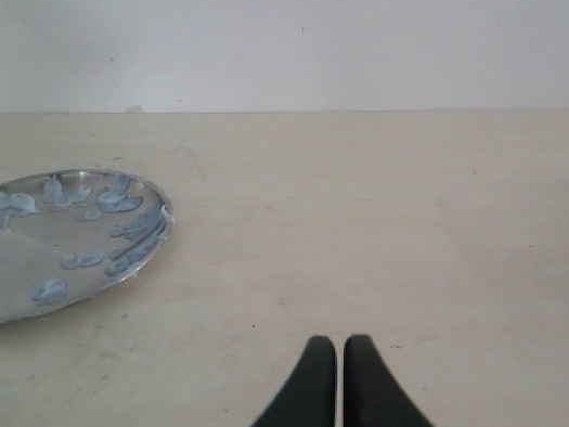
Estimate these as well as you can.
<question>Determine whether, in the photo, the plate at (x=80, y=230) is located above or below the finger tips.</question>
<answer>Above</answer>
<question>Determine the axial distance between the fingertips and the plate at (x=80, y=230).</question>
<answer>12.8 inches</answer>
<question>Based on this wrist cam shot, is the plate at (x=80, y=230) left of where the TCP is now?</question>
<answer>Yes</answer>
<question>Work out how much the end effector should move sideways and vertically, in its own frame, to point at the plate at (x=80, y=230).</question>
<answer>8.6 inches to the left, 3.4 inches down</answer>
